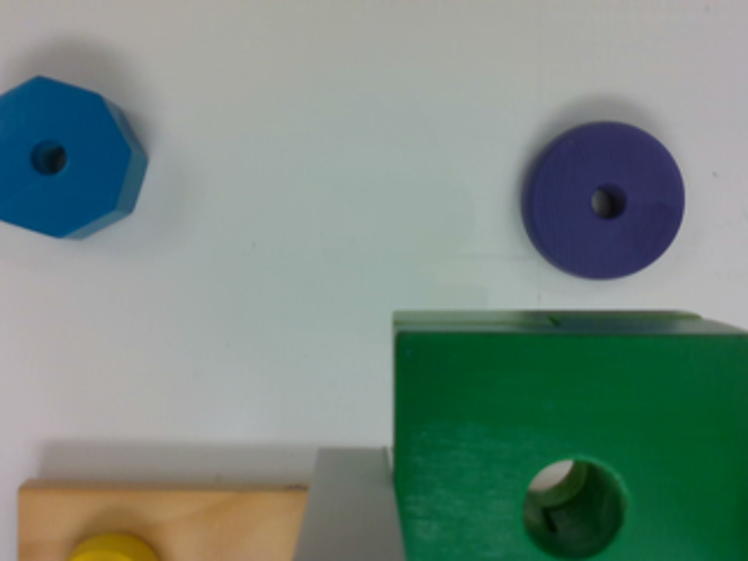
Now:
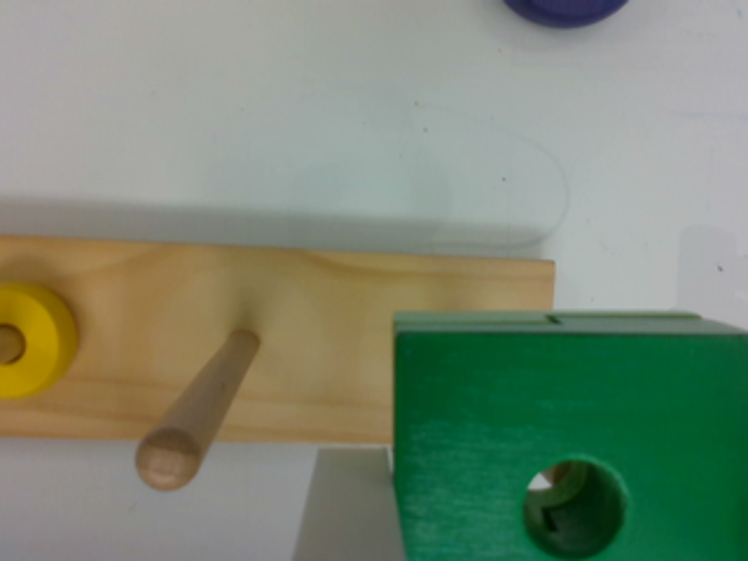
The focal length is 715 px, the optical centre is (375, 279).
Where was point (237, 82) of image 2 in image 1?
[302, 330]
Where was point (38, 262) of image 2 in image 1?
[128, 512]
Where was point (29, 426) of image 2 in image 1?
out of view
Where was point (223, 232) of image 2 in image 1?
[290, 465]
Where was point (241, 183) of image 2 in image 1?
[306, 420]
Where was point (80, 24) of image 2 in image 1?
[162, 284]
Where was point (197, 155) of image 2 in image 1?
[266, 396]
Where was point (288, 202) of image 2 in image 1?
[349, 436]
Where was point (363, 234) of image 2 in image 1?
hidden
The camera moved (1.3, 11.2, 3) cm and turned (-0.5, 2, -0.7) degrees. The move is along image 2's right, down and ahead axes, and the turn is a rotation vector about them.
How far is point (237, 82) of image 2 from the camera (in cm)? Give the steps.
In image 1: (302, 330)
Lens distortion: small
With the camera's turn undone = (302, 330) rotated by (0.5, -2, 0.7) degrees = (276, 323)
Parallax in y = 323 - 82 = 241 px
Pixels from centre = 323 - 279 = 44 px
Depth = (focal length × move down - pixels from centre × move ahead) / parallax = (715 × 11.2 - 44 × 3) / 241 = (8008 - 132) / 241 = 7876 / 241 = 32.7 cm
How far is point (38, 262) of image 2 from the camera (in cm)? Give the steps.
In image 1: (128, 512)
Lens distortion: small
With the camera's turn undone = (128, 512) rotated by (0.5, -2, 0.7) degrees = (98, 505)
Parallax in y = 505 - 262 = 243 px
Pixels from centre = 505 - 279 = 226 px
Depth = (focal length × move down - pixels from centre × move ahead) / parallax = (715 × 11.2 - 226 × 3) / 243 = (8008 - 678) / 243 = 7330 / 243 = 30.2 cm
